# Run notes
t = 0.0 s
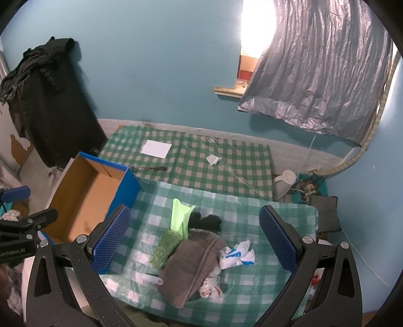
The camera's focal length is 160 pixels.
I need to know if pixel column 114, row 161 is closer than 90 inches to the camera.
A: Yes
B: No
A
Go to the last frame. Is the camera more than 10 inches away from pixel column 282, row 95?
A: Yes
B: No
A
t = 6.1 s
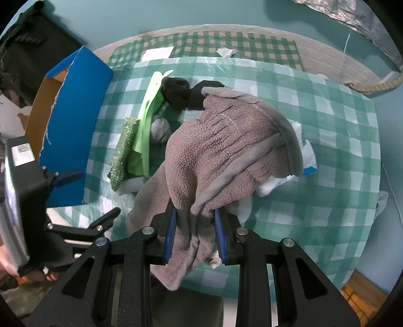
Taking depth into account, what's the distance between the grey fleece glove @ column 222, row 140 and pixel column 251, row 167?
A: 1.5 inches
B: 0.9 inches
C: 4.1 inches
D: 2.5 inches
B
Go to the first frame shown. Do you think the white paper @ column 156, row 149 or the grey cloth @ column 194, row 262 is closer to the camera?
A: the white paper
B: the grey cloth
B
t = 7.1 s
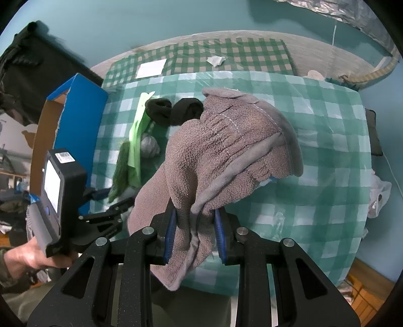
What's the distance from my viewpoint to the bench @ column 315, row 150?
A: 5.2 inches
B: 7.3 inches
B
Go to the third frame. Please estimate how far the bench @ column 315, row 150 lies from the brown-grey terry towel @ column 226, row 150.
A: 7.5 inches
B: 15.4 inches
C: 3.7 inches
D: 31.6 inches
A
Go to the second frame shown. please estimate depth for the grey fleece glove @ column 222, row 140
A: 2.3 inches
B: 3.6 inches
B
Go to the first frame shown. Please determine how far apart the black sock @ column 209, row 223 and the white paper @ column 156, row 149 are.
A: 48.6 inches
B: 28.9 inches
B
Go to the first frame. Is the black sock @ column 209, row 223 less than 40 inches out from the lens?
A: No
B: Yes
B
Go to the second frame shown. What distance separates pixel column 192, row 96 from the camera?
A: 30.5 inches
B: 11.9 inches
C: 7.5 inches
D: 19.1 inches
C
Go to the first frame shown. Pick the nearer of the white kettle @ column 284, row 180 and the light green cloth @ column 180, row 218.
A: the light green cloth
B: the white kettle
A
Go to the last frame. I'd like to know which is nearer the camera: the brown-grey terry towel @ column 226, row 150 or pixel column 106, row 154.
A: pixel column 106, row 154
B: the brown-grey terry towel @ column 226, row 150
B
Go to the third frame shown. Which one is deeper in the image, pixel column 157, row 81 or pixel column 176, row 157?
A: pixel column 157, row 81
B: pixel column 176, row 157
A
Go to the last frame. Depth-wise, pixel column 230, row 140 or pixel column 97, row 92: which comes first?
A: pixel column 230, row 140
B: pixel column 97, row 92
A
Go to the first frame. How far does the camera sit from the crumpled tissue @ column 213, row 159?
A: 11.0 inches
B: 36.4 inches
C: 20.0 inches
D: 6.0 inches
B
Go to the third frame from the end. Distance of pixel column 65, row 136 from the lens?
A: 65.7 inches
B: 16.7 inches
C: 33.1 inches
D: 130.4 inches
C
